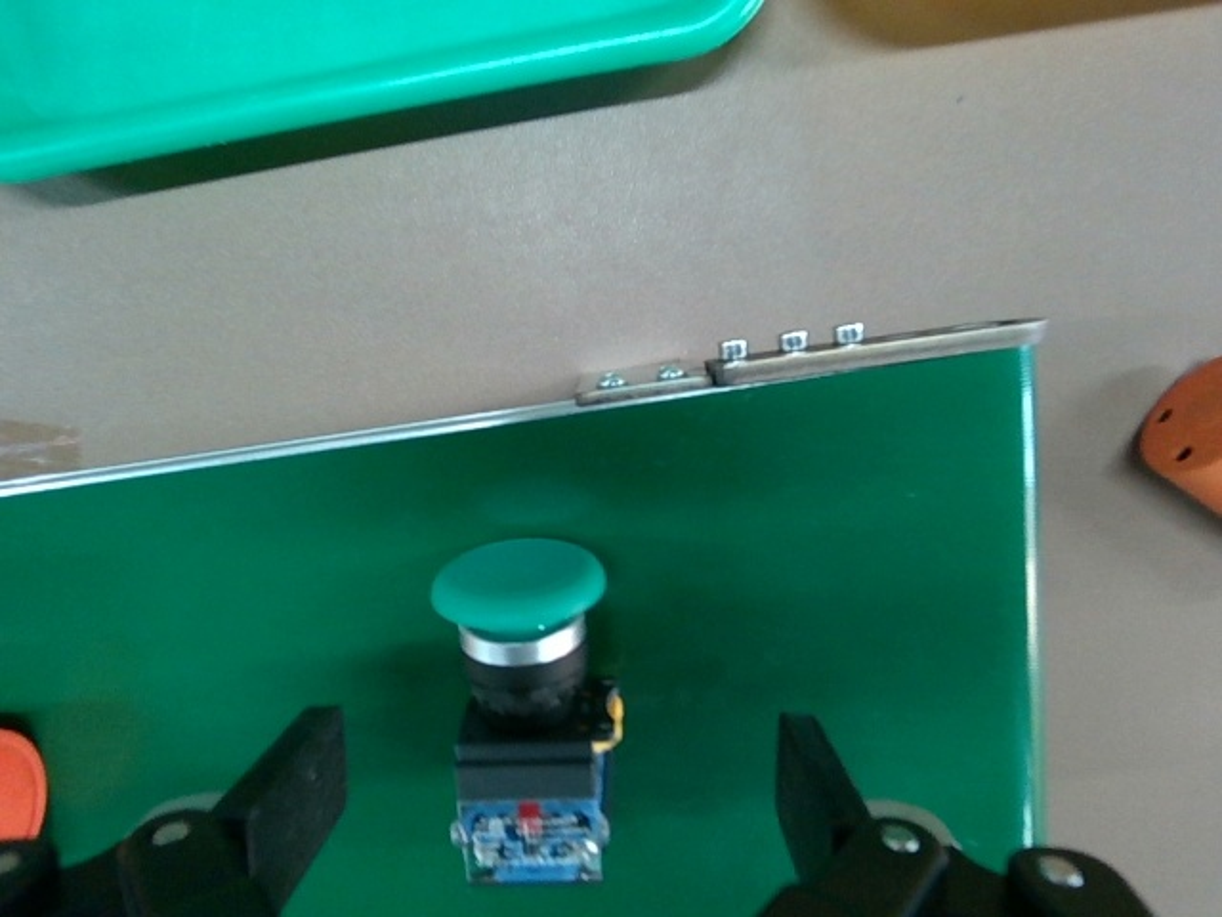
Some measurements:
Would the green tray at [812, 543] have to move rightward in the picture to reach its centre?
no
For the part of the green tray at [812, 543] to be kept by the crop, which half of the frame should be trimmed off, left or right?
left
